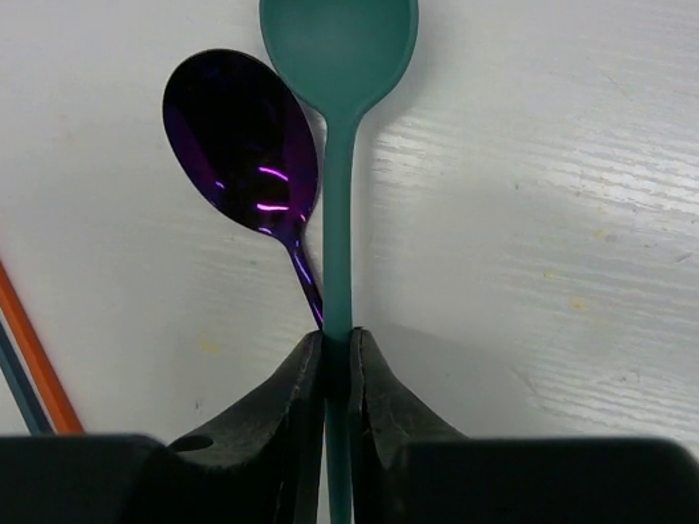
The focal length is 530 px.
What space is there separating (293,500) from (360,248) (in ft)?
0.300

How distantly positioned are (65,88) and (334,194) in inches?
4.01

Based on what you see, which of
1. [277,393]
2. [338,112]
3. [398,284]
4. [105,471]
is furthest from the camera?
[398,284]

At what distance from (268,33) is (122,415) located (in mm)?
136

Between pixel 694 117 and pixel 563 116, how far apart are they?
35 mm

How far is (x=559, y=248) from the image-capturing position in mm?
153

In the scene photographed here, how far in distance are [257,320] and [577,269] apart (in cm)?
10.0

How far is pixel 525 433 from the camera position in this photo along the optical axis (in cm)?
16.0

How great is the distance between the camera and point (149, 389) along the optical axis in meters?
0.181

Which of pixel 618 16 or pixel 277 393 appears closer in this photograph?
pixel 277 393

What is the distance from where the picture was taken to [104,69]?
0.171 metres

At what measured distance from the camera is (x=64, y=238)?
0.589ft

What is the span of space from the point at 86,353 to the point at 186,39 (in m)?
0.111

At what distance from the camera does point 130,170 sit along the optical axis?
0.173m

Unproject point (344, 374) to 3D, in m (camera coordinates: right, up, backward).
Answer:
(-0.001, -0.030, -0.141)

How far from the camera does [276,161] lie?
15.2 centimetres

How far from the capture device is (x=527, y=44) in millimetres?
149

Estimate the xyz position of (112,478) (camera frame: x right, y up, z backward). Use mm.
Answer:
(-15, -14, -33)

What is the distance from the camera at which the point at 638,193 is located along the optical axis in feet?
0.485

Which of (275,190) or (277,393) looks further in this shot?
(275,190)

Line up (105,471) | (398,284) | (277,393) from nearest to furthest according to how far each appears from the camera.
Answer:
(105,471) → (277,393) → (398,284)

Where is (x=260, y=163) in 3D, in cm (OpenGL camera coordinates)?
(-2.6, 2.8, -15.2)
